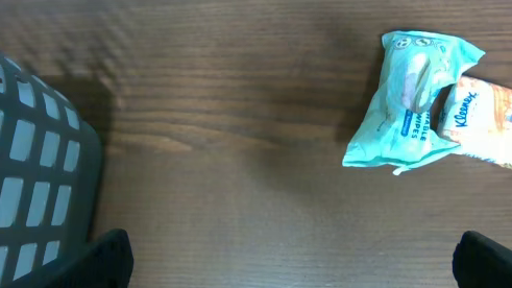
* **left or right the teal packet seen at x=395, y=140:** right
